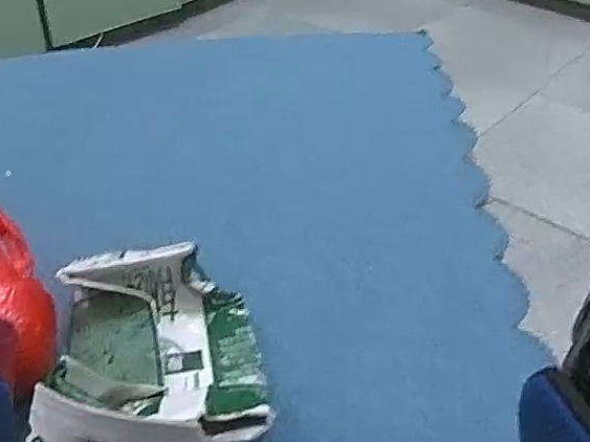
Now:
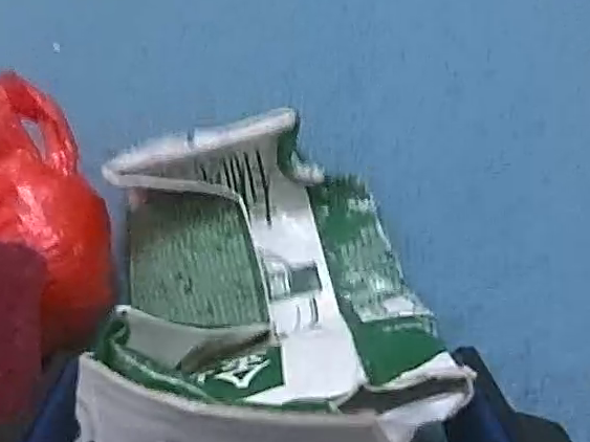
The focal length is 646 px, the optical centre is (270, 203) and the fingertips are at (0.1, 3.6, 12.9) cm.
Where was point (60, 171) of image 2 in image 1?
[21, 273]
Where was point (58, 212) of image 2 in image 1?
[23, 302]
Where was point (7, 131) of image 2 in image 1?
out of view
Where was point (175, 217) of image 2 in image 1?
[107, 310]
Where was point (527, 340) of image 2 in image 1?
[347, 404]
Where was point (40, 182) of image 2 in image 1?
[11, 280]
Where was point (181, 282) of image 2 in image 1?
[106, 355]
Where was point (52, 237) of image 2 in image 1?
[21, 319]
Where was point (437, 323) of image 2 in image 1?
[271, 390]
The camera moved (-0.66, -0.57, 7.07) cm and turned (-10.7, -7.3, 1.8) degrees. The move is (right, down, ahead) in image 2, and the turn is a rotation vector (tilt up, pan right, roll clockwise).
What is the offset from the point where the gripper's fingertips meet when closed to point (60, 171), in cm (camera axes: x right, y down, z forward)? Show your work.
Same point in image 1: (21, 273)
Lens distortion: too large to triangulate
Estimated depth ≈ 16.1 cm
Right of the camera ≈ -5.4 cm
Down from the camera ≈ -0.8 cm
From the fingertips = (right, down, depth) - fingertips = (-5.4, -0.8, 16.1) - (0.1, 3.6, 12.9) = (-5.5, -4.4, 3.2) cm
Between the fingers? no
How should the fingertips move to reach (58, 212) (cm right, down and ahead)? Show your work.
Same point in image 1: (23, 302)
Lens distortion: too large to triangulate
Estimated depth ≈ 14.6 cm
Right of the camera ≈ -5.0 cm
Down from the camera ≈ 0.2 cm
From the fingertips = (right, down, depth) - fingertips = (-5.0, 0.2, 14.6) - (0.1, 3.6, 12.9) = (-5.1, -3.4, 1.7) cm
Between the fingers? no
